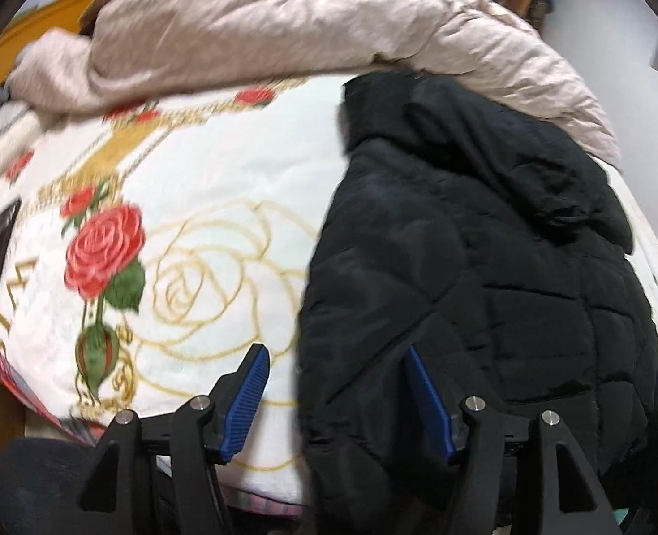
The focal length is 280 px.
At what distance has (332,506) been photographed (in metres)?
0.081

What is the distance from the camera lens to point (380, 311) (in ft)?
0.434

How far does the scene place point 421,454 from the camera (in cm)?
9.3

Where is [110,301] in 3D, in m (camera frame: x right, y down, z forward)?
(-0.159, 0.023, 0.152)

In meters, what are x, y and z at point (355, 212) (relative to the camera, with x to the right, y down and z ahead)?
(0.017, -0.035, 0.173)

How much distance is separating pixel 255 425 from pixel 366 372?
0.244 ft

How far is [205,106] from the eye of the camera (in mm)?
325

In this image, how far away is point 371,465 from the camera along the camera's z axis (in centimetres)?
8.9

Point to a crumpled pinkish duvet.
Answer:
(295, 27)

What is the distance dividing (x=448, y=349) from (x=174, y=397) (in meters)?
0.158

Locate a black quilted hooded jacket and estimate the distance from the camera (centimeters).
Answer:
[496,255], 18.7 centimeters

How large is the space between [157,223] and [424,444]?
0.785 ft

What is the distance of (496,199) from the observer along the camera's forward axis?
0.228m

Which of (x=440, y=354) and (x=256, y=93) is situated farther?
(x=256, y=93)

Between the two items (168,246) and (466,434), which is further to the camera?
(168,246)

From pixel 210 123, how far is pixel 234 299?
0.260m

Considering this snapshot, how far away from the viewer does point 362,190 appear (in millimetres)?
190

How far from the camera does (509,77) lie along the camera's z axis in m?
0.431

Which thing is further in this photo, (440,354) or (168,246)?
(168,246)
